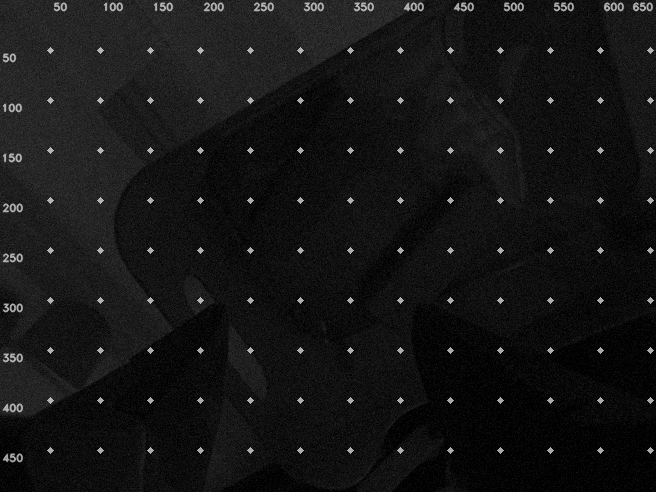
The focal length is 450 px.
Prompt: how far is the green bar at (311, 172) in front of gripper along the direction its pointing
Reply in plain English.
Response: Around 9 centimeters forward.

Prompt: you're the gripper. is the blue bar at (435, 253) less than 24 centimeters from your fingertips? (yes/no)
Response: yes

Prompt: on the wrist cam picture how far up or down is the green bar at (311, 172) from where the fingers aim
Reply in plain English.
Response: Approximately 2 centimeters up.

